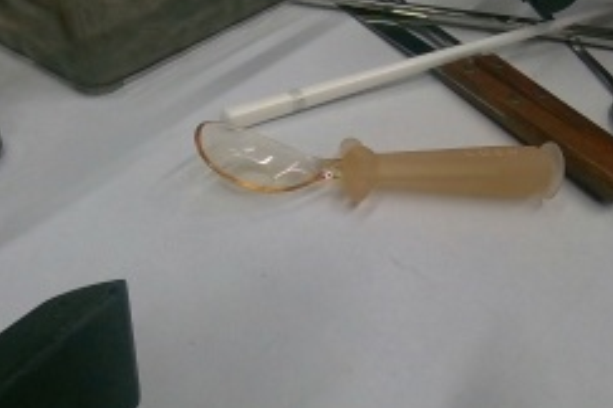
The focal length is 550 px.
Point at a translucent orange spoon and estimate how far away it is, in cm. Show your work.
Location: (384, 170)
Edge pixels: (203, 156), (561, 181)
Span in pixels = √((561 - 203)² + (181 - 156)²) = 359 px
Actual span ≈ 12.7 cm
Depth = focal length · actual span / span in pixels = 550 · 12.7 / 359 = 19.5 cm
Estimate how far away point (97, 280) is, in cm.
15.3
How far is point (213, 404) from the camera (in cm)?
13.4
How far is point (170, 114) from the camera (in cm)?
20.6
